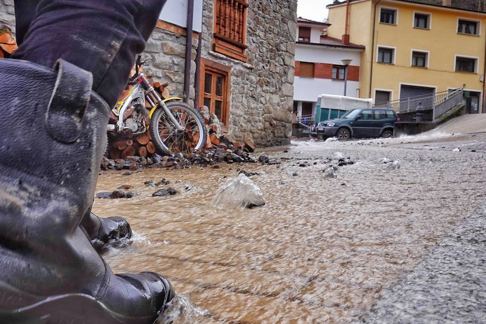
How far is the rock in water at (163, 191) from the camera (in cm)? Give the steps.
Edges: (152, 194), (177, 191)
Actual size ≈ 16.9 cm
Size in pixels = sqrt((177 - 152)^2 + (194 - 191)^2) = 25 px
Focal length ≈ 450 px
Distance from the camera = focal length * actual size / size in pixels = 450 * 16.9 / 25 = 304.2 cm
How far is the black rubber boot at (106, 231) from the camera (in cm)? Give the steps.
Edges: (83, 229), (131, 229)
Actual size ≈ 15.6 cm
Size in pixels = 131 - 83 = 48 px
Distance from the camera = focal length * actual size / size in pixels = 450 * 15.6 / 48 = 146.2 cm
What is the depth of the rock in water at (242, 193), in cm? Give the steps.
Edges: (212, 200), (265, 200)
Actual size ≈ 26.7 cm
Size in pixels = 265 - 212 = 53 px
Distance from the camera = focal length * actual size / size in pixels = 450 * 26.7 / 53 = 226.7 cm
